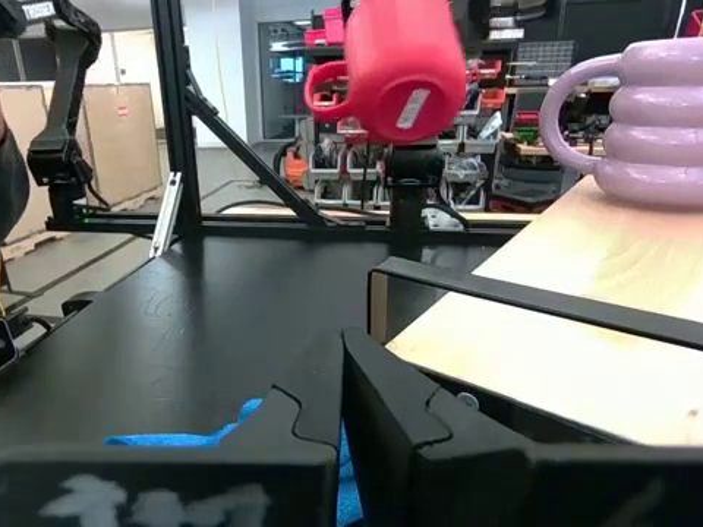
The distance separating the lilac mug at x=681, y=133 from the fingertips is 32.2cm.
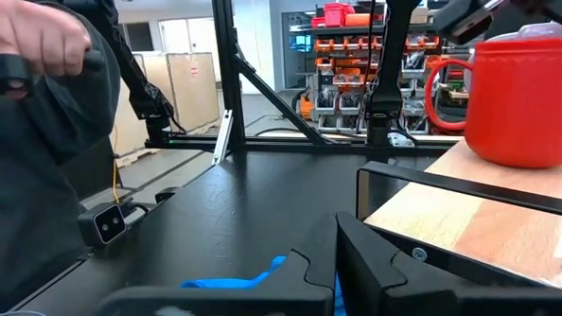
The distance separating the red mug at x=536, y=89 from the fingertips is 20.2cm.
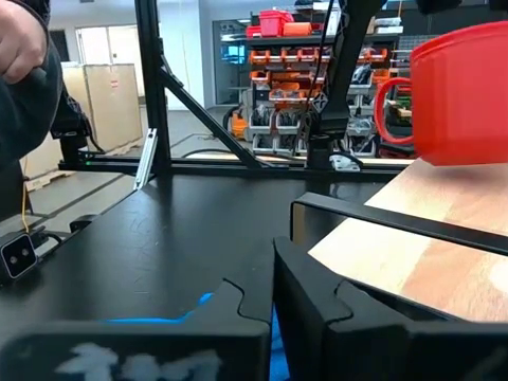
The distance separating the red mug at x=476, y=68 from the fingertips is 22.0cm.
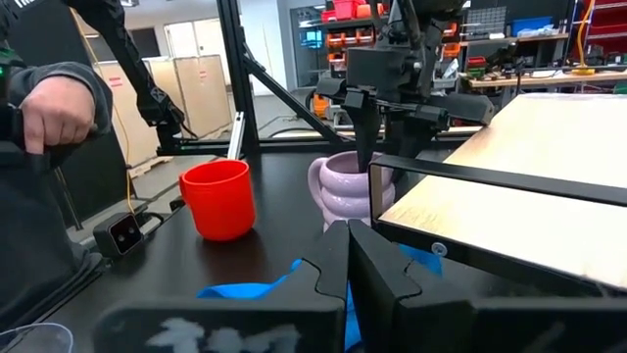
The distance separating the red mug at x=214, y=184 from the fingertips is 30.9cm.
